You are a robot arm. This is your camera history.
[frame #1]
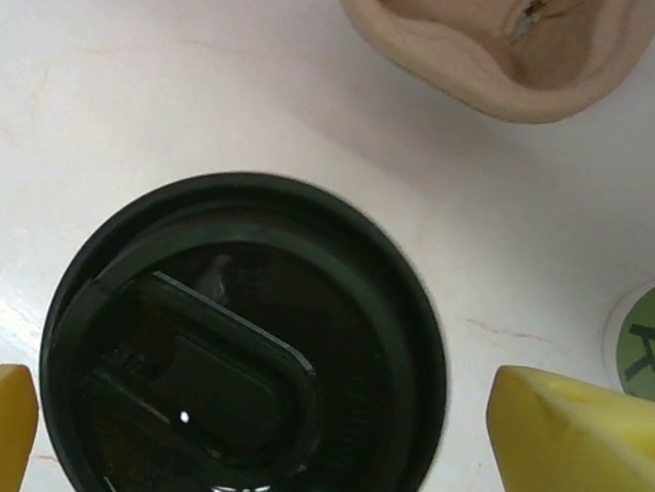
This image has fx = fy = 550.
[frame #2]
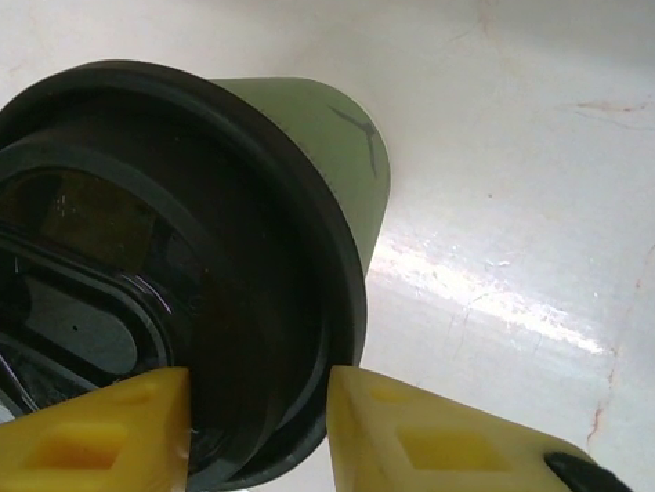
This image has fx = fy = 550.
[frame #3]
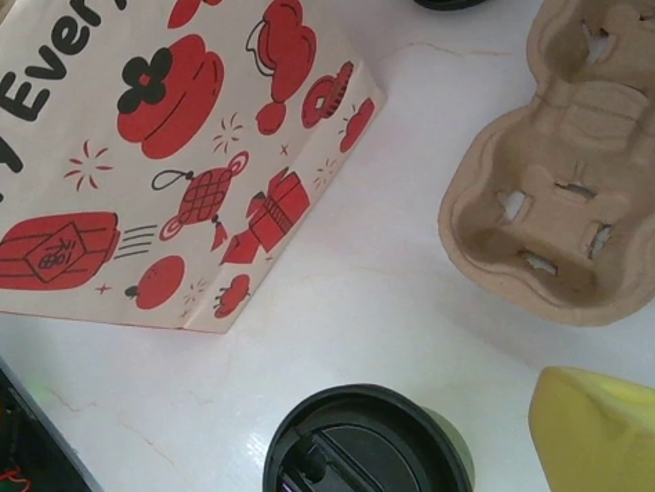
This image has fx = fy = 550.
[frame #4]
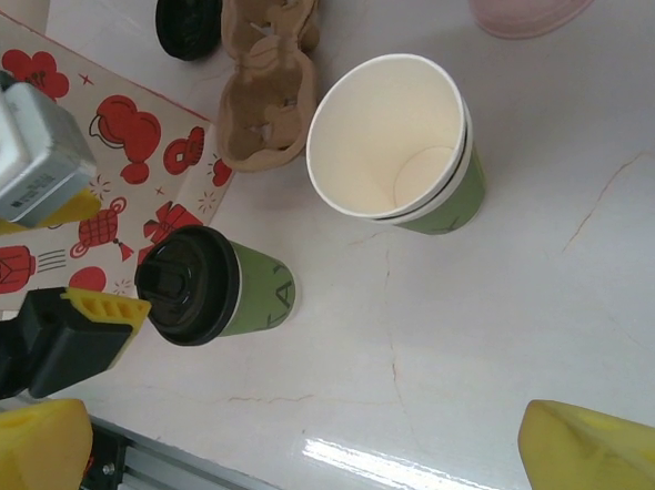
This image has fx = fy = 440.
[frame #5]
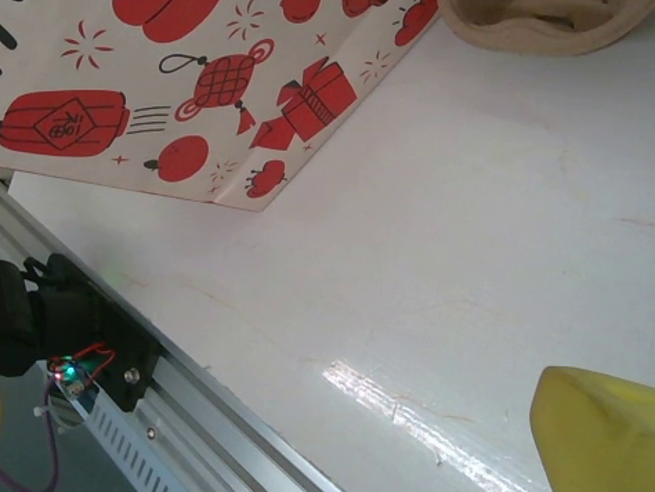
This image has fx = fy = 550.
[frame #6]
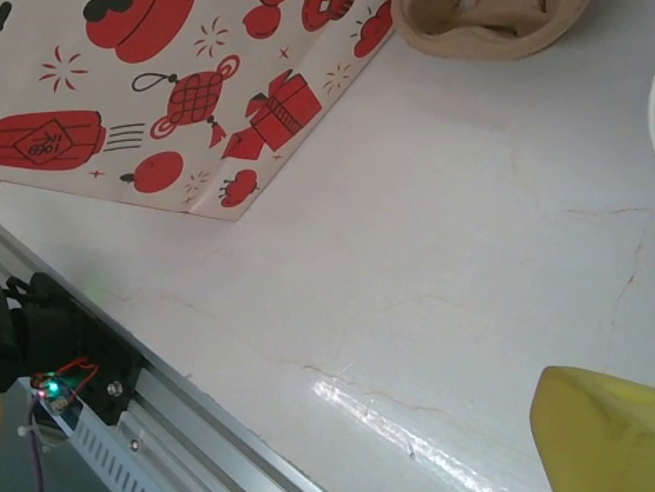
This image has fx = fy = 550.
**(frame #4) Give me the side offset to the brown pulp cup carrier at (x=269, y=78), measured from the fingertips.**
3.2 cm to the left

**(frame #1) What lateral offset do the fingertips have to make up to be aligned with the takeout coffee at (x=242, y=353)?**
0.4 cm to the left

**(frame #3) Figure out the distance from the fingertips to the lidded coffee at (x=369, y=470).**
~14.7 cm

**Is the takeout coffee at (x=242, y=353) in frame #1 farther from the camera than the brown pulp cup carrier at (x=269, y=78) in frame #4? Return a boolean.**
False

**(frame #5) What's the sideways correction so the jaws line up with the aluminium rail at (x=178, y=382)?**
6.9 cm to the left

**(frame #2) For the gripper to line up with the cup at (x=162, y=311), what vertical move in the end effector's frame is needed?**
1.7 cm up

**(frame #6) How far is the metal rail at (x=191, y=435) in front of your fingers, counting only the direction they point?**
~22.9 cm

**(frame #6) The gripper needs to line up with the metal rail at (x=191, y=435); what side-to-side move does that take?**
5.5 cm to the left

